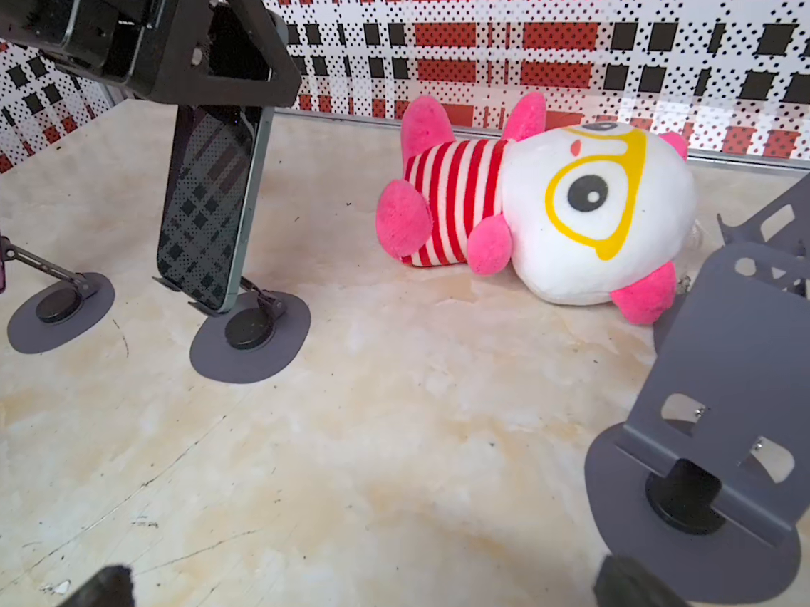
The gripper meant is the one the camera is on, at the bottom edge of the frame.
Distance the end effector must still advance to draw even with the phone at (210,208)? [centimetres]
approximately 20.6 centimetres

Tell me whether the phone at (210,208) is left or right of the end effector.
left

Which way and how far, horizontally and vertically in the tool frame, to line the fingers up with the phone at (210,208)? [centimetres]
left 8.4 centimetres / up 2.3 centimetres

